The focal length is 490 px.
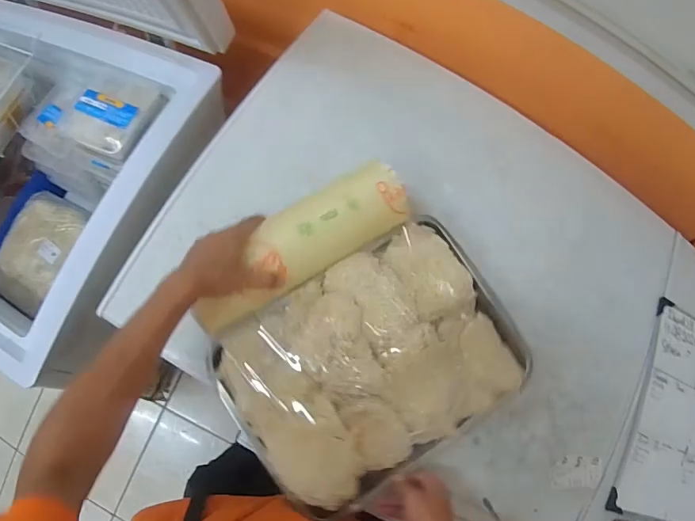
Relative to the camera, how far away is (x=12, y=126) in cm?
91.7

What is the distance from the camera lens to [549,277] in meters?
0.764

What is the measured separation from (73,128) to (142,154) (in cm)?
16.8

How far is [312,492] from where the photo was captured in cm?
53.7

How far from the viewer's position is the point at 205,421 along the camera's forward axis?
138.2 centimetres

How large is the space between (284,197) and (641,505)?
31.88 inches

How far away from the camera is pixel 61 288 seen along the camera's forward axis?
0.695m

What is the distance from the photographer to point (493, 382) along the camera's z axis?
2.078 feet

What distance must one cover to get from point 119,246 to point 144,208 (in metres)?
0.078

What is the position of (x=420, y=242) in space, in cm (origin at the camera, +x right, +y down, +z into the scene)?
(9.8, -2.5, 65.1)

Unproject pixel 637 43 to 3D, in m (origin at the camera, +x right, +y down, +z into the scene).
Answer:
(0.489, -0.373, 0.655)

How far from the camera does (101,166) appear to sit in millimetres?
896

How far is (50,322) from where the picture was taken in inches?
26.32

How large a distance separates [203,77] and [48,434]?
0.687 meters

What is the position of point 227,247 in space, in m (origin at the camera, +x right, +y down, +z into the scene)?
(-0.142, -0.016, 0.566)

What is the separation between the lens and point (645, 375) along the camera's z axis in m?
0.732
